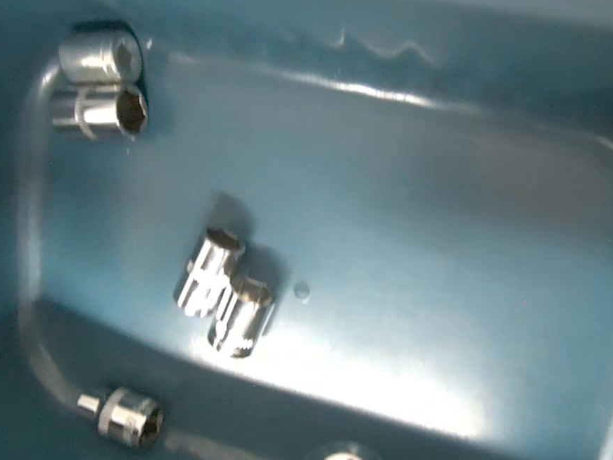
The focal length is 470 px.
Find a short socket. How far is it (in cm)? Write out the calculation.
Pixel: (98, 56)
Opposite edges: (58, 58), (141, 56)
Apparent span = √((141 - 58)² + (58 - 56)²) = 83 px
Physical span ≈ 2.5 cm
Depth = focal length × physical span / apparent span = 470 × 2.5 / 83 = 14.2 cm
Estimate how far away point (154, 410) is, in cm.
17.4
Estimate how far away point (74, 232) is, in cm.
17.5
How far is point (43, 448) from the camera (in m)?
0.180
